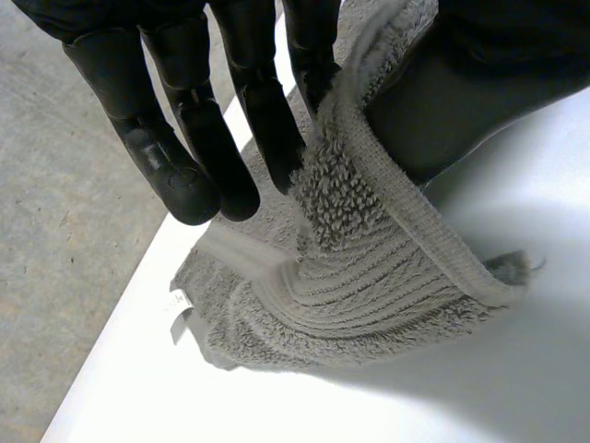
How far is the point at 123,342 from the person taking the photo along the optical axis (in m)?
0.518

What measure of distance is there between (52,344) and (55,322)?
1.44 inches

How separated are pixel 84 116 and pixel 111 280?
28.9cm

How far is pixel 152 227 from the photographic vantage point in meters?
0.683

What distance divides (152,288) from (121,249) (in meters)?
0.161

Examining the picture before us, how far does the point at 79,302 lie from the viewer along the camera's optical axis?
0.618 metres

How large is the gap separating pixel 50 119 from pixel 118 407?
1.540ft

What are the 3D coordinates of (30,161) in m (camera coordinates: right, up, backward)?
(-0.427, 0.101, -0.578)

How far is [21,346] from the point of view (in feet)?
1.886

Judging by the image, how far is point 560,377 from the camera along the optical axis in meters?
0.141

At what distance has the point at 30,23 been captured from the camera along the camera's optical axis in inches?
22.75

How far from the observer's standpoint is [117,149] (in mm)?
649

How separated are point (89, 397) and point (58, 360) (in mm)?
144

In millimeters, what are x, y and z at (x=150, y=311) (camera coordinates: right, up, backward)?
(-200, -120, -497)

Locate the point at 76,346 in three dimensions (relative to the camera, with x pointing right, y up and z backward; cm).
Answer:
(-37.6, -21.0, -61.7)

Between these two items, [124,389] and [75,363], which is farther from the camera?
[75,363]

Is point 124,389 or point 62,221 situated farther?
point 62,221

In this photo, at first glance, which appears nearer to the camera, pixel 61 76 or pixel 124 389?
pixel 124 389

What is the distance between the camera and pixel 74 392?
1.895ft

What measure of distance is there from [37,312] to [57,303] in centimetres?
3.0

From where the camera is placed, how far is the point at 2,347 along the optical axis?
0.561 m
